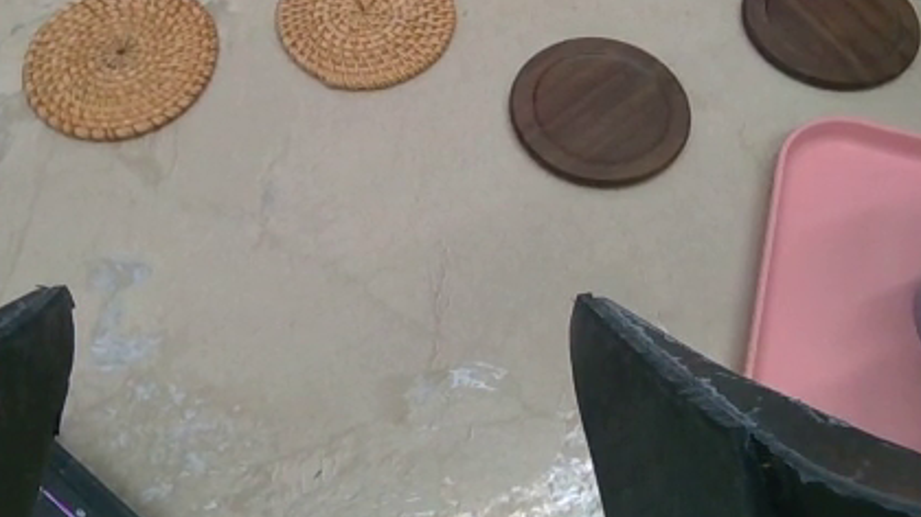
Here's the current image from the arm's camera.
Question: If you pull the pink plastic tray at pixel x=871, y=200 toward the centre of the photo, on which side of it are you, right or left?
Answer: Left.

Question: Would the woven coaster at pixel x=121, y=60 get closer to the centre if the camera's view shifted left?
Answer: Yes.

